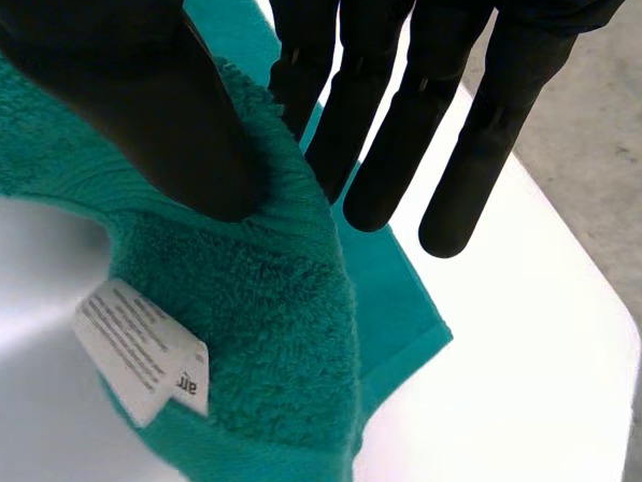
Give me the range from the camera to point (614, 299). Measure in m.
0.578 m
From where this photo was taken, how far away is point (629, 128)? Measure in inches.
20.8 in
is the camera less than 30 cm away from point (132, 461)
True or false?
true
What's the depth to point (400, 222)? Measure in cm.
41.6 cm
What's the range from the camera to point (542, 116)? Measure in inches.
22.9 in
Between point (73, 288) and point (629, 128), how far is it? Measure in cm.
62.0 cm
